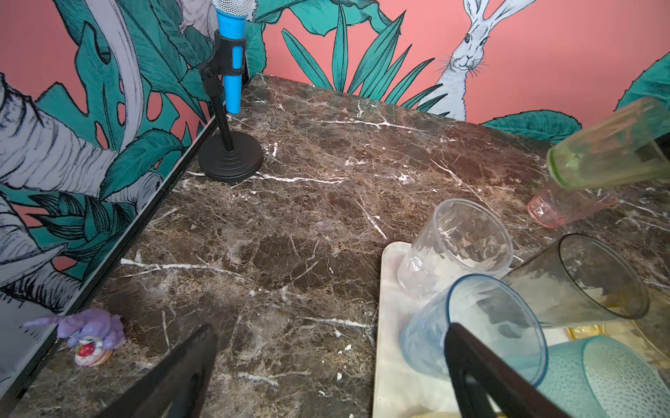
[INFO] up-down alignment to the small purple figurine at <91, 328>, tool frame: Down by 4.9 inches.
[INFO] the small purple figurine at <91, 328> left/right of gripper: Left.
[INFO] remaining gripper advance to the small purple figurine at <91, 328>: 3.9 inches.
